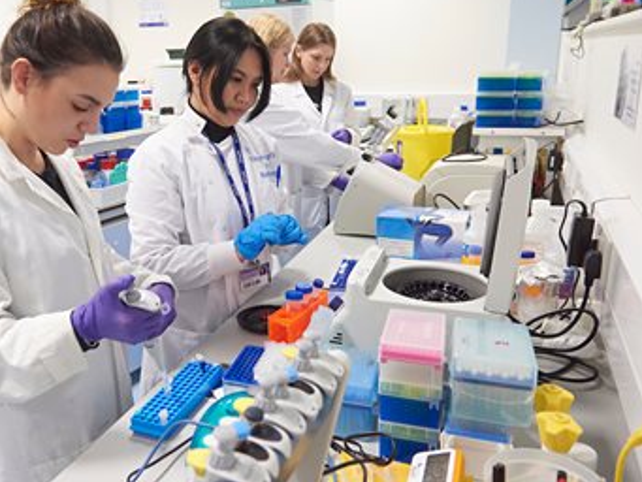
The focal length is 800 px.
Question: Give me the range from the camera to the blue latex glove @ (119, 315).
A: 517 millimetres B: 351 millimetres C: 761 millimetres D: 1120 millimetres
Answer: D

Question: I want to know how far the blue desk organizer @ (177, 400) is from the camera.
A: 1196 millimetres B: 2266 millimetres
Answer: A

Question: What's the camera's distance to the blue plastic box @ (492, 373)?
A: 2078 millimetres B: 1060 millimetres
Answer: B

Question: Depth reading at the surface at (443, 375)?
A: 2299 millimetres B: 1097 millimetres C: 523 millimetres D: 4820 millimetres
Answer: B

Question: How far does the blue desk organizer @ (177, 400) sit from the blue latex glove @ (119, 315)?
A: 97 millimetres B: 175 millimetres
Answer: B

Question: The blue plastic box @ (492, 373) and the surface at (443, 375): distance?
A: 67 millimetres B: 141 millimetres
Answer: A

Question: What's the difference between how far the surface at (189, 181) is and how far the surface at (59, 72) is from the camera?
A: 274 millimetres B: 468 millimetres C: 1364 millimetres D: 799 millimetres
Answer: B

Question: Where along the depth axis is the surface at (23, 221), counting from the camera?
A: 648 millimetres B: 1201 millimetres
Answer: B

